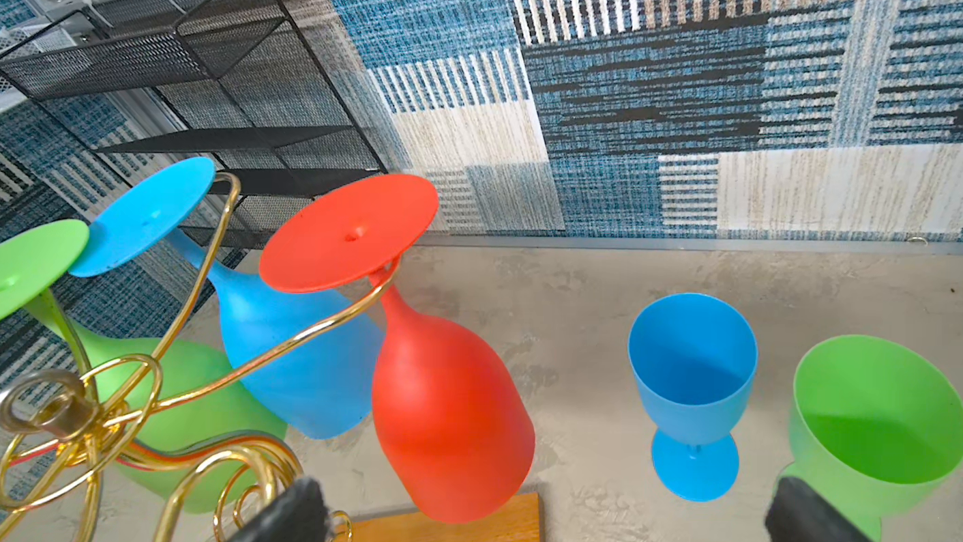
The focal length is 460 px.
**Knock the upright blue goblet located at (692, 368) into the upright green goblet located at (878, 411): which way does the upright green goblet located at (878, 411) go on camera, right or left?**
right

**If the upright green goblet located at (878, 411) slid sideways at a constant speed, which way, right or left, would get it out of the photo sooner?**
right

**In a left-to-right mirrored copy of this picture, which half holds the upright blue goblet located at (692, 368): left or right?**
left

